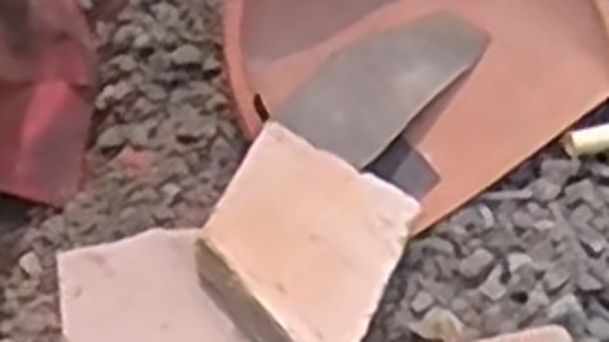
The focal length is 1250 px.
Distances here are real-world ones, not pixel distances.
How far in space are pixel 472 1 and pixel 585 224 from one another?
0.951 feet

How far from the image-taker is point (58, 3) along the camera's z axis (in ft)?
4.70

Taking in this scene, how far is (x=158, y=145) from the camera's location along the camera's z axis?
1.45m

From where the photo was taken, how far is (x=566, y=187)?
1.36 m

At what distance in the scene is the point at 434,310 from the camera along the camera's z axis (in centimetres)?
133.3

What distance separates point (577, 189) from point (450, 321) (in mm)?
203

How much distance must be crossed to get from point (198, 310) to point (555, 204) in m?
0.40

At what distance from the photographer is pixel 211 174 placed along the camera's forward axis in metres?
1.42

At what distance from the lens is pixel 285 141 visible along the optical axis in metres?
1.33

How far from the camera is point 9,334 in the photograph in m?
1.35

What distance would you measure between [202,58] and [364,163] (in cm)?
26.1

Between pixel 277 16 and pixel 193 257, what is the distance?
29.9 cm

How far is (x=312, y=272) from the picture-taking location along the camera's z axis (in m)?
1.27

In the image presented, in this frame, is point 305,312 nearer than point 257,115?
Yes

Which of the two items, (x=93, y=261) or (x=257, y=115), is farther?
(x=257, y=115)

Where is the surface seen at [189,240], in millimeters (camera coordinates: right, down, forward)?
(-118, 70, 1298)

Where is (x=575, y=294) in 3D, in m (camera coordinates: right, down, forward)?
(0.277, 0.127, 1.278)

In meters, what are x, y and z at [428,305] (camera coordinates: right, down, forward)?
(0.132, 0.143, 1.339)

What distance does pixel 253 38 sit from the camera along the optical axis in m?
1.41

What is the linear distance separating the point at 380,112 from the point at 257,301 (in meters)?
0.26
